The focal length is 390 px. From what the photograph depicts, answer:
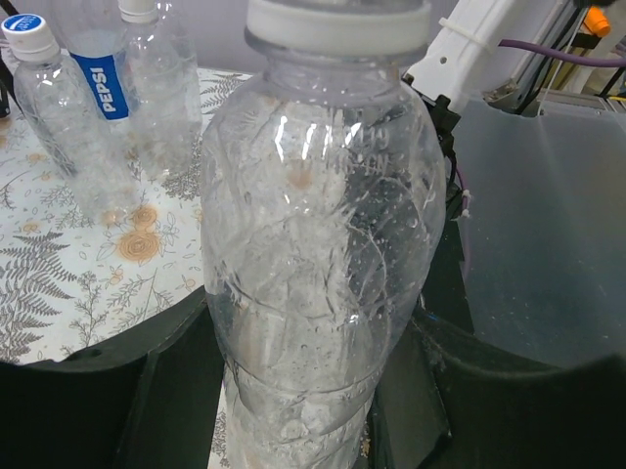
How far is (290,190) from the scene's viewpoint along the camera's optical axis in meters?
0.064

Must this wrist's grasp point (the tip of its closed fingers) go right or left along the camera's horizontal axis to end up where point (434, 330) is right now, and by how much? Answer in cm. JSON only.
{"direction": "right", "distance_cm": 3.2}

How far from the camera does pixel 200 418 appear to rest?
0.341 ft

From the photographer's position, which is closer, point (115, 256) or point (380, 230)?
point (380, 230)

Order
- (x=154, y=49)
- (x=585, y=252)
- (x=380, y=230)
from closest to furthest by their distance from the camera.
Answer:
(x=380, y=230), (x=154, y=49), (x=585, y=252)

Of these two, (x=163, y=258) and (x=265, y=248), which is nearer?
(x=265, y=248)

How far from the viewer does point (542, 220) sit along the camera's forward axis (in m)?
0.534

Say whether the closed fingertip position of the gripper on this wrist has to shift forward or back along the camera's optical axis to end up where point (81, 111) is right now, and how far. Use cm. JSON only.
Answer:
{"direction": "forward", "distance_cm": 18.3}

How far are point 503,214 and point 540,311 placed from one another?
14.7 cm

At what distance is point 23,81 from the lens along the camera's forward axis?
0.301 metres

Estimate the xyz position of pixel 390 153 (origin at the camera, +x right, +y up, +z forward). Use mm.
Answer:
(15, 14, 66)

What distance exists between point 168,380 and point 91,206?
15.47 inches

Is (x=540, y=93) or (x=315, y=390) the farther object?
(x=540, y=93)

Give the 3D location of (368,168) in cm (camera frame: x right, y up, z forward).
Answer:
(1.1, 1.2, 6.5)

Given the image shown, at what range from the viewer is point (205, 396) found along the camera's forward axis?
10.9 centimetres

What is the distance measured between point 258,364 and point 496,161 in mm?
621

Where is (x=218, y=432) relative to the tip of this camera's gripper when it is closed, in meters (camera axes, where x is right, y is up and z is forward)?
(-0.072, -0.147, 0.175)

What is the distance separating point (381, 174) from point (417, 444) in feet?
0.205

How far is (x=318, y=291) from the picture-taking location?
70 millimetres

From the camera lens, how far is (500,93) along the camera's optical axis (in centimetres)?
69.8

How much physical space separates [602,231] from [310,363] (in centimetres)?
62.2

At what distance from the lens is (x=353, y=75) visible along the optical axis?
0.063 m

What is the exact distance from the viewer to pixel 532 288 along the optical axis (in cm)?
46.0

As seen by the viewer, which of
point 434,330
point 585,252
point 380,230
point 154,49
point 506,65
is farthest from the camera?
point 506,65

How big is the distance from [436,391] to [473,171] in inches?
22.41

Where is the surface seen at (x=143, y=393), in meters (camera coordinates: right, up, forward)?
(-0.029, -0.028, 0.068)

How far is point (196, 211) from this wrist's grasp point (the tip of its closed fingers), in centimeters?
34.3
